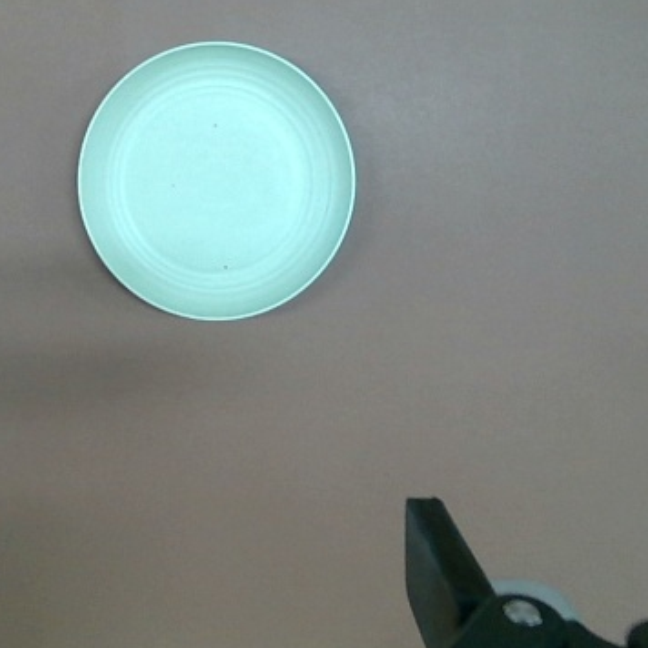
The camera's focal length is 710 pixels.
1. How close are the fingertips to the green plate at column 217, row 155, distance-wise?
44.5cm
